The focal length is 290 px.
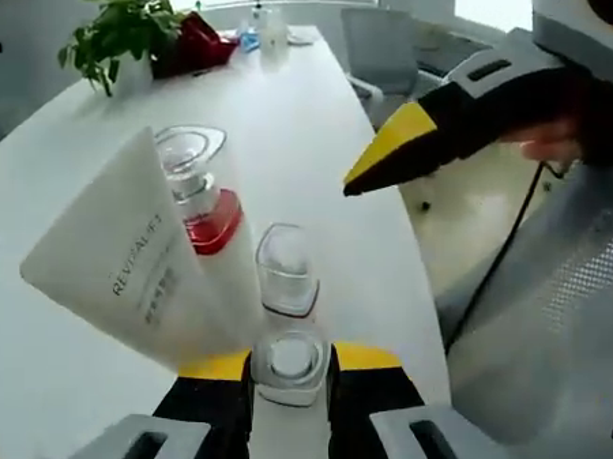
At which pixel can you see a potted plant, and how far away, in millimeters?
(117,29), 473 millimeters

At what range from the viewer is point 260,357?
0.10m

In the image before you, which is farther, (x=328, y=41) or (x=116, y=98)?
(x=328, y=41)

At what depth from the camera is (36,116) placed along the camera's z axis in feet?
2.15

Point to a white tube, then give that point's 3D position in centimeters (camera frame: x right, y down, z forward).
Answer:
[140, 274], at (-5.1, 1.5, 7.9)

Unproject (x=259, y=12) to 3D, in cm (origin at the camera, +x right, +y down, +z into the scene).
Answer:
(-18.5, -98.6, 103.4)

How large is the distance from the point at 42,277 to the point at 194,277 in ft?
0.23

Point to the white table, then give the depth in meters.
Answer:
[36, 214], 0.307 meters

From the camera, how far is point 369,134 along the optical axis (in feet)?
1.47

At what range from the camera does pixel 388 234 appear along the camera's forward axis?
30.2cm

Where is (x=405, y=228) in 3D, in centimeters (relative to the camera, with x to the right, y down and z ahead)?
(11.0, -0.1, 30.8)

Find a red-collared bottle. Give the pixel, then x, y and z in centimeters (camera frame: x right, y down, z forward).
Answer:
[200,196], at (-4.7, -1.5, 12.3)

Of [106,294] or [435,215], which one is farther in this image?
[435,215]

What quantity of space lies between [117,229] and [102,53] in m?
0.79

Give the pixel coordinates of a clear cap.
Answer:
(290, 358)

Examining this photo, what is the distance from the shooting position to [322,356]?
9.8cm

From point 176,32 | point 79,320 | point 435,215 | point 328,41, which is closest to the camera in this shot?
point 79,320

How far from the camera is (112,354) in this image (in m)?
0.20

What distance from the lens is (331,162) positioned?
387mm

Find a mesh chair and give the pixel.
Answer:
(545,335)

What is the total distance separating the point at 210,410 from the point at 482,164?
2.12 m

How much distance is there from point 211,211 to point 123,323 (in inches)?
2.73

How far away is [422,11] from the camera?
1.57 meters
